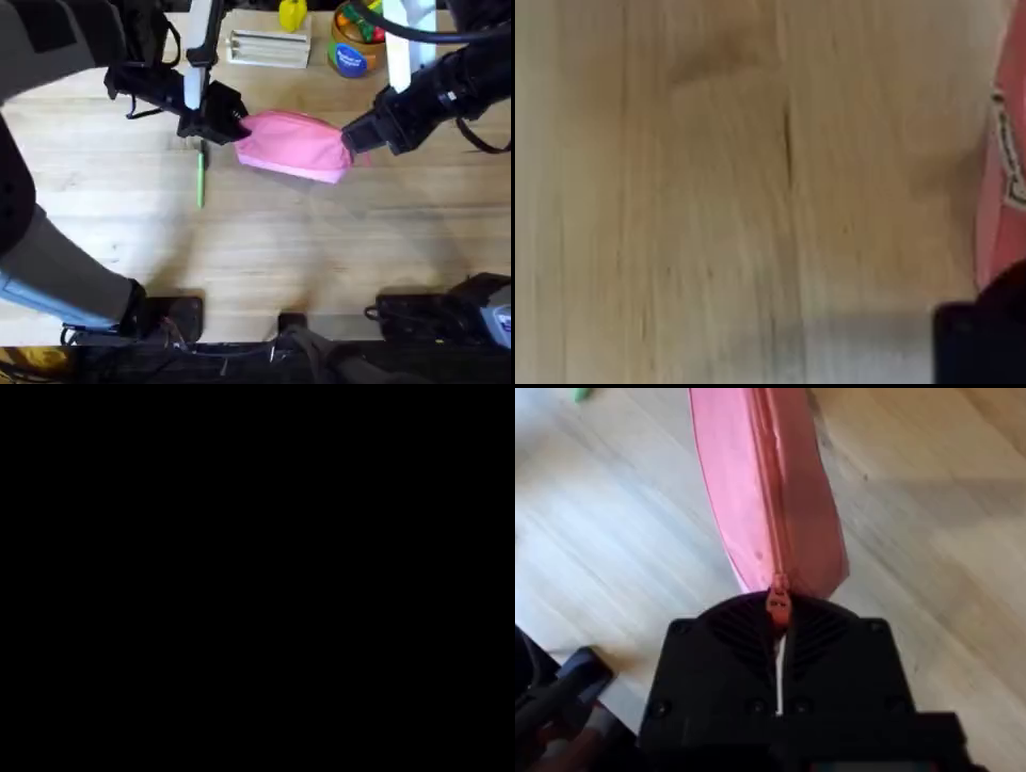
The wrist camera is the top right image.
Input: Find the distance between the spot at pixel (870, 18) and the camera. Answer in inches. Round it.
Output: 12
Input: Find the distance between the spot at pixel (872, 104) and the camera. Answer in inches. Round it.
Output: 12
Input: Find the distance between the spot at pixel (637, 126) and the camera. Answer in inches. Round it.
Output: 13
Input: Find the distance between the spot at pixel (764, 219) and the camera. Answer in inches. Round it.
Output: 12
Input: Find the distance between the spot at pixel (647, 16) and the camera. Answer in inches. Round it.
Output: 13
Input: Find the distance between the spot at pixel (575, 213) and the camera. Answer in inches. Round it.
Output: 13
